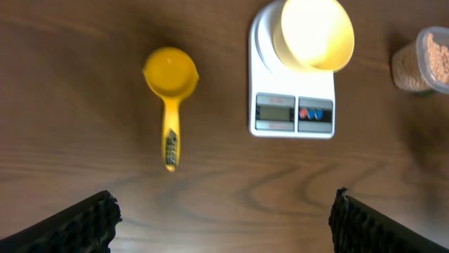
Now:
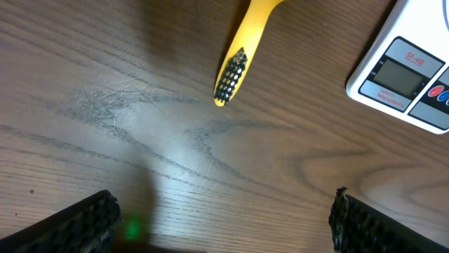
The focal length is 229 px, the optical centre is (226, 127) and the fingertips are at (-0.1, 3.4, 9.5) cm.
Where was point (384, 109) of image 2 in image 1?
[280, 133]
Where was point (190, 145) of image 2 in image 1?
[163, 207]
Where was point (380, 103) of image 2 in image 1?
[275, 130]
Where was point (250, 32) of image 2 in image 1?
[170, 118]
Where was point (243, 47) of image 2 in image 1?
[170, 127]
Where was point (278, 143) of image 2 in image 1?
[224, 184]
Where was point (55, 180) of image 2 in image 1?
out of view
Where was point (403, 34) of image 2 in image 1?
[259, 90]
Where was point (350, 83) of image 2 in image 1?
[249, 126]
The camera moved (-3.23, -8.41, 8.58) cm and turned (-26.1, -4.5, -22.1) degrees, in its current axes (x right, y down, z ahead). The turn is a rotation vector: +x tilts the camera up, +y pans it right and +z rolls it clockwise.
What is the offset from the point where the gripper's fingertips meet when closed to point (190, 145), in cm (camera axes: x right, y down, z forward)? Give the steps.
Same point in image 1: (163, 207)
Lens distortion: small
With the camera's turn undone = (163, 207) rotated by (26.1, 4.5, 22.1) degrees = (179, 77)
Disparity in y = 77 - 145 = -68 px
Pixels from centre = 77 - 127 = -50 px
Depth = (focal length * move down - pixels from centre * move ahead) / disparity = (229 * (-8.41) - (-50) * 8.58) / (-68) = (-1925.89 - (-429)) / (-68) = -1496.89 / (-68) = 22.0 cm
Right of the camera = (x - centre x) * depth / focal length = (190 - 226) * 22.0 / 229 = -3.5 cm
Down from the camera = (y - centre y) * depth / focal length = (145 - 127) * 22.0 / 229 = 1.7 cm
From the fingertips = (right, down, depth) - fingertips = (-3.5, 1.7, 22.0) - (-0.1, 3.4, 9.5) = (-3.4, -1.7, 12.5) cm
If I closed now, would that point be between the fingertips? no
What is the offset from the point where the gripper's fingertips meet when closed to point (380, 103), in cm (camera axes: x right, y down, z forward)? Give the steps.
Same point in image 1: (275, 130)
Lens distortion: small
With the camera's turn undone = (275, 130) rotated by (26.1, 4.5, 22.1) degrees = (315, 46)
Disparity in x = 315 - 380 = -65 px
Pixels from centre = 315 - 226 = 89 px
Depth = (focal length * move right - pixels from centre * move ahead) / disparity = (229 * (-3.23) - 89 * 8.58) / (-65) = (-739.67 - 763.62) / (-65) = -1503.29 / (-65) = 23.1 cm
Right of the camera ≈ 15.8 cm
Down from the camera ≈ -2.4 cm
From the fingertips = (right, down, depth) - fingertips = (15.8, -2.4, 23.1) - (-0.1, 3.4, 9.5) = (15.9, -5.8, 13.6) cm
If I closed now, would that point be between the fingertips? no
